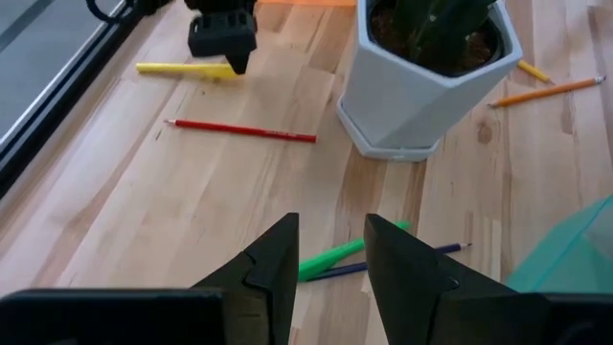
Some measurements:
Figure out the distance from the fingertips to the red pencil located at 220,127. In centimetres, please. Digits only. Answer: 27.3
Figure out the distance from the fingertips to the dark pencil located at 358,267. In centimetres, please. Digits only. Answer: 20.3
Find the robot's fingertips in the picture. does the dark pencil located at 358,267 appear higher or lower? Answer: lower
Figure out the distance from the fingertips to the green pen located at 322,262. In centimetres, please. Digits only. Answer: 19.1
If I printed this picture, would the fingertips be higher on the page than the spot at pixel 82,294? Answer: yes
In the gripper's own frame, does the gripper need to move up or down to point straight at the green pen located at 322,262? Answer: down
